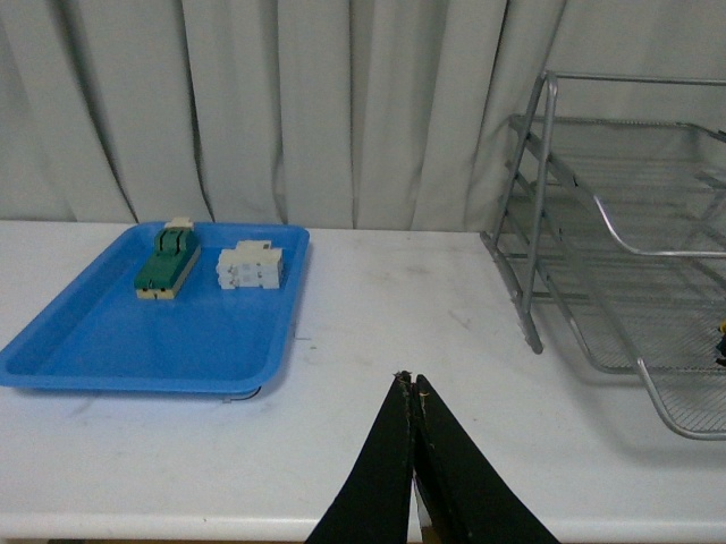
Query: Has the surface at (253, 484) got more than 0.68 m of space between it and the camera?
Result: no
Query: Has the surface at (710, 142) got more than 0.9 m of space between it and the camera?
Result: no
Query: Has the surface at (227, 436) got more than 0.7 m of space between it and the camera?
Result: no
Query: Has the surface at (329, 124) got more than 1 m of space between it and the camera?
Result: no
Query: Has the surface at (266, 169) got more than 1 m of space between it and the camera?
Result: no
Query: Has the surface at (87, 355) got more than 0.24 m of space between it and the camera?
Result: yes
